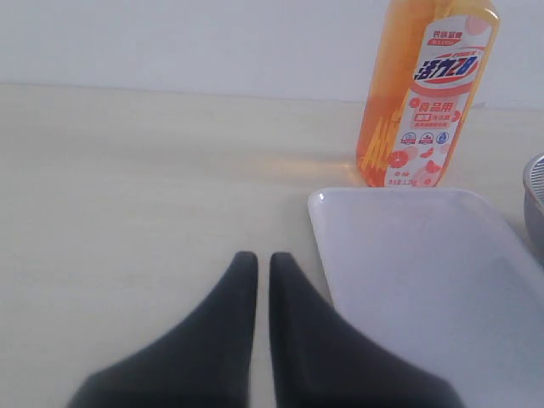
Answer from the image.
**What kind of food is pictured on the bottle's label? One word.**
Fruit

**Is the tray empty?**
Yes, nothing is lying in the tray.

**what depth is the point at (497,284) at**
The depth is 36.4 cm.

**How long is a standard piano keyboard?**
A standard 88-key piano keyboard is about 1.2 metres long.

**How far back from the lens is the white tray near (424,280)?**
Depth: 36.3 cm.

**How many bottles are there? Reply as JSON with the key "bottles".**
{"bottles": 1}

